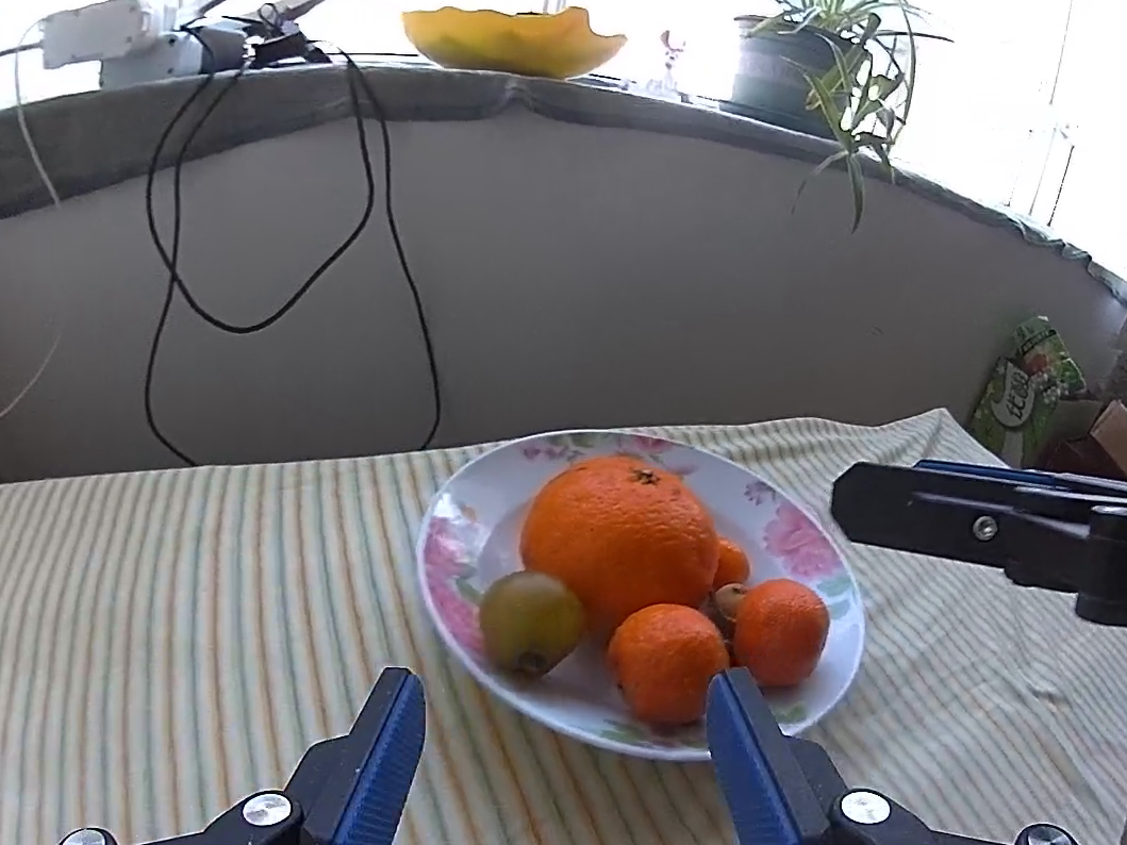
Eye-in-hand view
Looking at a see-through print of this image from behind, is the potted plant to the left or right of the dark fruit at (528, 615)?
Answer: left
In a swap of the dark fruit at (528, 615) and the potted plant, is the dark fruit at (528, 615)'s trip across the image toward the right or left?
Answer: right
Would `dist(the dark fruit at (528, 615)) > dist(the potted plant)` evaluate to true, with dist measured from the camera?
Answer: no
